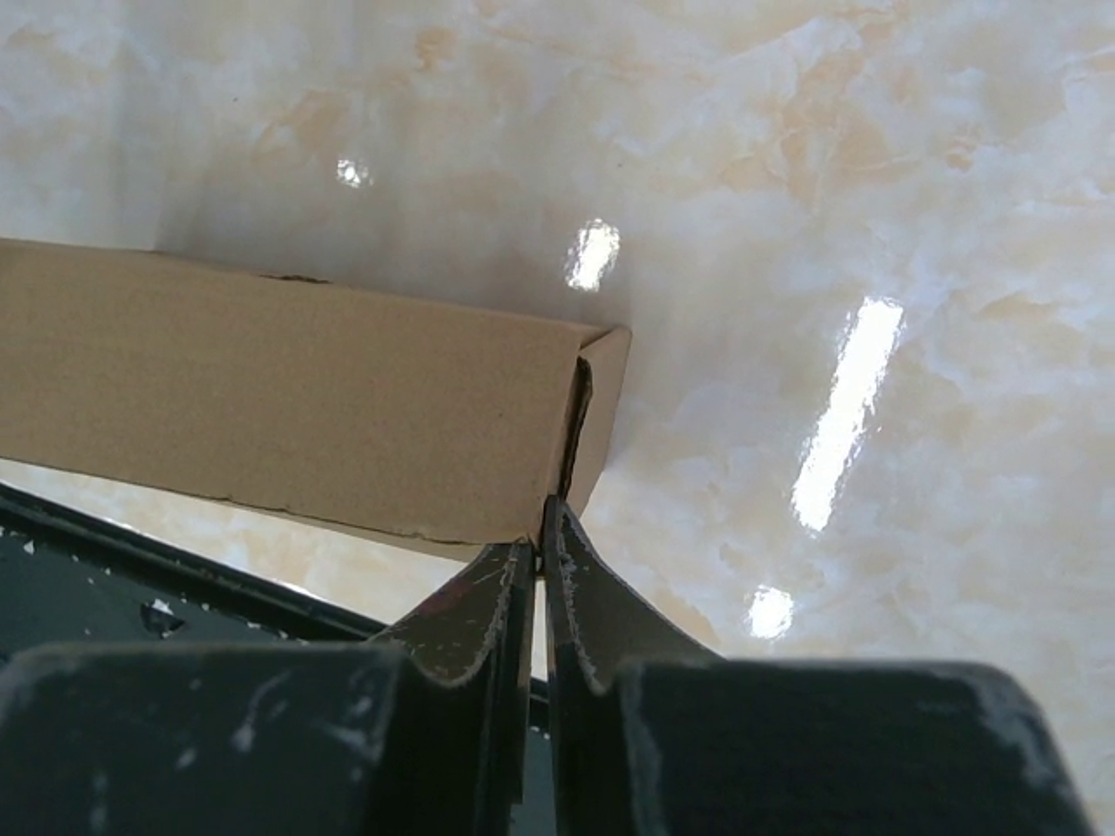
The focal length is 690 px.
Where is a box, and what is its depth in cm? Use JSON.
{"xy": [380, 417], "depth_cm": 13.6}
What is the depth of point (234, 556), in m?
0.278
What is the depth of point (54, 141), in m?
0.255
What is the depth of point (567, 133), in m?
0.219
